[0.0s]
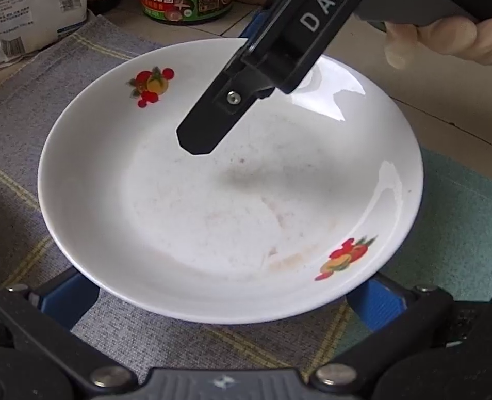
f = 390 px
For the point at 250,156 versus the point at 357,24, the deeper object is the point at 357,24.
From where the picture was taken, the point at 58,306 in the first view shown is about 0.104 metres away.
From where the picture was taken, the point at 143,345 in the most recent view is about 0.167 metres away.
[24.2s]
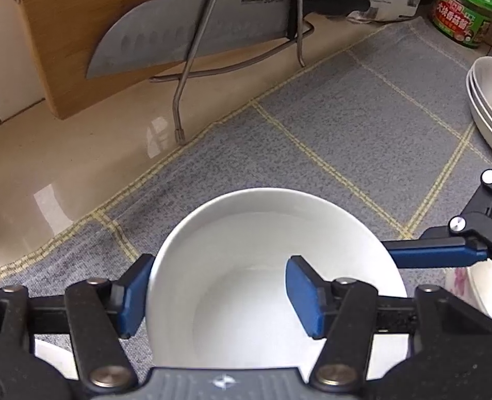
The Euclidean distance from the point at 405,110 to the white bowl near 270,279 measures 0.257 metres.
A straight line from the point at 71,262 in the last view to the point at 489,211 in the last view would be 0.222 metres long.
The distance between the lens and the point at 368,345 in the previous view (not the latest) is 0.073 metres.
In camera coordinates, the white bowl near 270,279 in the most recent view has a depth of 0.171 metres.
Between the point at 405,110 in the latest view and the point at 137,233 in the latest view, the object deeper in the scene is the point at 405,110 in the latest view.
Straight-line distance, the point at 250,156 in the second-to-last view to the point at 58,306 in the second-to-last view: 0.124 metres.
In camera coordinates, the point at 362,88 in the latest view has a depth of 0.351 metres.
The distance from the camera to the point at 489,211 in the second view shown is 0.143 metres.
